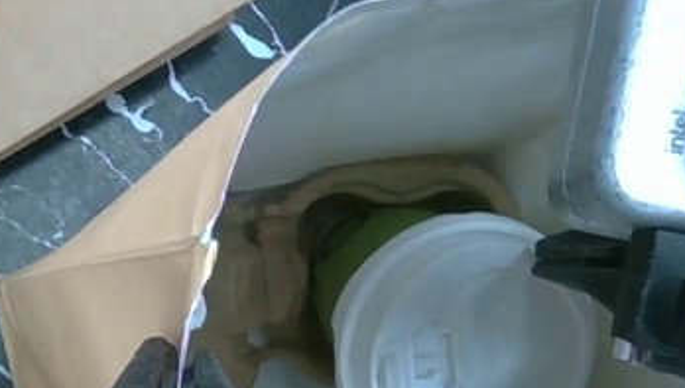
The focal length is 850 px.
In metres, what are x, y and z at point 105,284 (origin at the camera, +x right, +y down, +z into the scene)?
(-0.045, 0.017, 0.154)

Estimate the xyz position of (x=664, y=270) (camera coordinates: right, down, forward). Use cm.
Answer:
(4.2, 1.0, 12.1)

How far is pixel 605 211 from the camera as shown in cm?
12.5

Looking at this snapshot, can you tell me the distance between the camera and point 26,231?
36.2cm

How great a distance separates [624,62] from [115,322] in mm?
93

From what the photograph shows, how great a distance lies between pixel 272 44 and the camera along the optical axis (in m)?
0.426

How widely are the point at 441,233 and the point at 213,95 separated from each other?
16.3 cm

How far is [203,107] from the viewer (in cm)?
40.6

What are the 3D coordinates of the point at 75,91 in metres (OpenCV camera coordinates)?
(-0.110, -0.043, 0.342)

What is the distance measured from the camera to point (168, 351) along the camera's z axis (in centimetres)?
13.2

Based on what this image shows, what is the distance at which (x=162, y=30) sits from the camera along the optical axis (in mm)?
361

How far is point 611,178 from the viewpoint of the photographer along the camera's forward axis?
0.119 metres

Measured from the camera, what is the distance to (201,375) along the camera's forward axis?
12.0 cm

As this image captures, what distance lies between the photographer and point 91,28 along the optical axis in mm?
349
